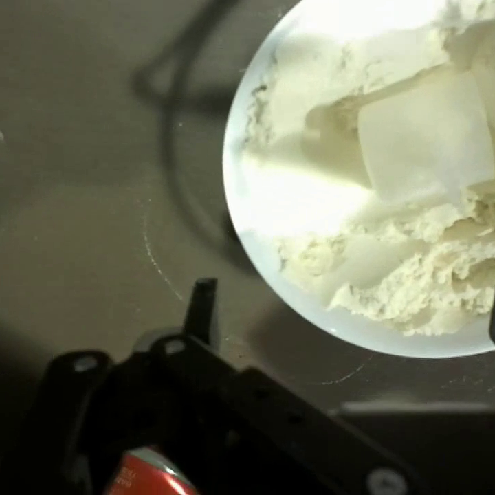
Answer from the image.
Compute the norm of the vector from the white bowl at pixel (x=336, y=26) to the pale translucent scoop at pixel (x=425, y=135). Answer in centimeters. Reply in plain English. Between the white bowl at pixel (x=336, y=26) and the pale translucent scoop at pixel (x=425, y=135), the distance is 5.4 cm.
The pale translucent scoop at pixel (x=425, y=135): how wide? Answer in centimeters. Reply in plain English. From the image, the width of the pale translucent scoop at pixel (x=425, y=135) is estimated at 4.8 cm.
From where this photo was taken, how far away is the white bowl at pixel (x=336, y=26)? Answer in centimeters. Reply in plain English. In this image, the depth of the white bowl at pixel (x=336, y=26) is roughly 19.2 cm.
